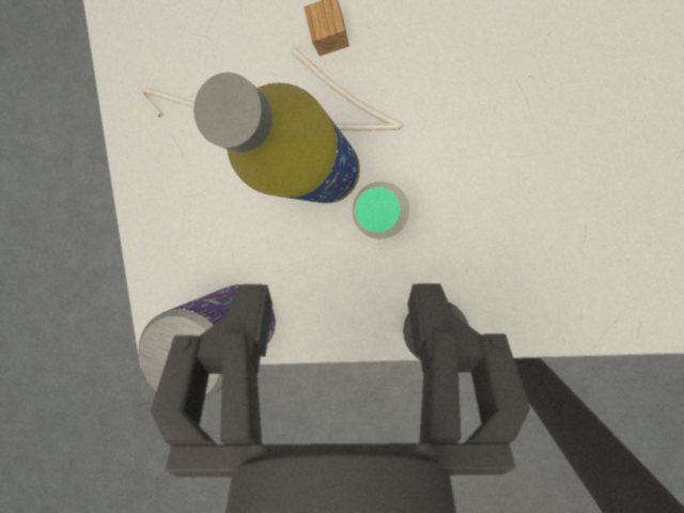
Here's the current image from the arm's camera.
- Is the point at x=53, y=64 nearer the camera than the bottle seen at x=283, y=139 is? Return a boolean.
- False
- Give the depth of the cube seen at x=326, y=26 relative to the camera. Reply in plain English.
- The image puts the cube seen at x=326, y=26 at a depth of 30.2 cm.
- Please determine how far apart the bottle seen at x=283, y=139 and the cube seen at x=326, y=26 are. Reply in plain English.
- The distance separating the bottle seen at x=283, y=139 and the cube seen at x=326, y=26 is roughly 18.7 cm.
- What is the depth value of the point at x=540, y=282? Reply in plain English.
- Along the camera's viewing axis, the point at x=540, y=282 is 32.3 cm out.
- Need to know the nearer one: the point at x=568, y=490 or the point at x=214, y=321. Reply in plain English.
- When the point at x=568, y=490 and the point at x=214, y=321 are compared by distance to the camera, the closer is the point at x=214, y=321.
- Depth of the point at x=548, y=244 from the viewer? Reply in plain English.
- The point at x=548, y=244 has a depth from the camera of 31.9 cm.
